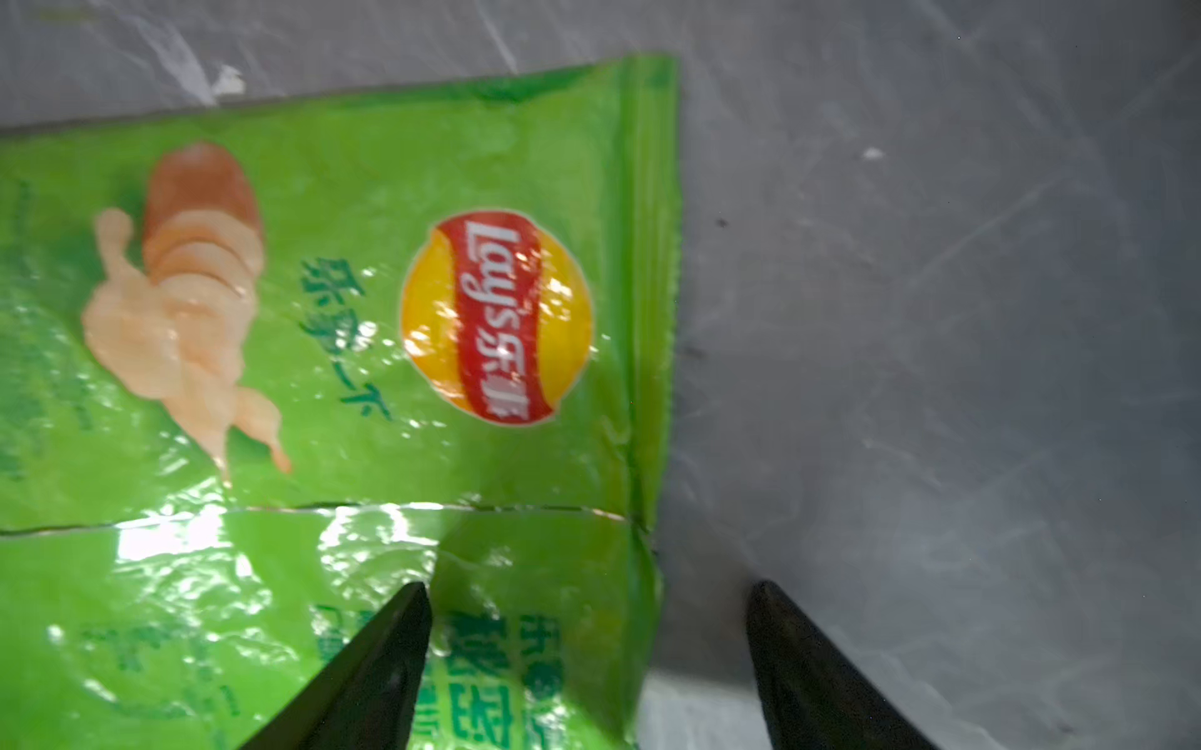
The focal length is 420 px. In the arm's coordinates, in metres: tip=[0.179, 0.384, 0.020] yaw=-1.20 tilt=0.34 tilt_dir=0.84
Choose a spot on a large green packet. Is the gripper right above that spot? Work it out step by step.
Large green packet: at (339, 310)
Spot straight below the gripper: (582, 598)
Gap right in the image ≈ -0.051 m
Gap up in the image ≈ 0.060 m
Image right, in the arm's axes = (cos(yaw), sin(yaw)) = (cos(-1.20), sin(-1.20)) = (0.362, -0.932)
Image up, in the arm's axes = (-sin(yaw), cos(yaw)) = (0.932, 0.362)
Move = gap right · image right + gap up · image up = -0.051 · (0.362, -0.932) + 0.060 · (0.932, 0.362) = (0.037, 0.069) m
New position = tip + move = (0.179, 0.384) + (0.037, 0.069) = (0.216, 0.453) m
Length of the move = √(0.037² + 0.069²) = 0.078 m
Lined up (within 0.02 m)? 0.078 ≥ 0.02, so no
